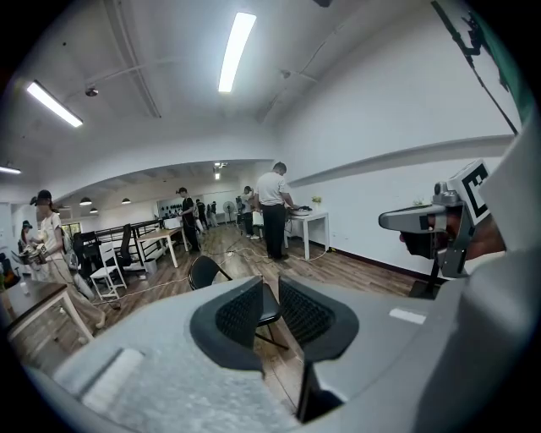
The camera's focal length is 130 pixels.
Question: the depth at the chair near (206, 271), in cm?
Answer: About 77.0 cm from the camera.

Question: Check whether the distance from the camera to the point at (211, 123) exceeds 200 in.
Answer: Nope.

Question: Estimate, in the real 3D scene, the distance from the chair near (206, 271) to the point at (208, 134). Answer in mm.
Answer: approx 2979 mm

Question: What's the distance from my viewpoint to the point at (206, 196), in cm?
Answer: Somewhere near 620.3 cm.

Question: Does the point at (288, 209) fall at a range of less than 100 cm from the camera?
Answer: Nope.

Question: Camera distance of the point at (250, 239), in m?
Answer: It's 3.903 m away.

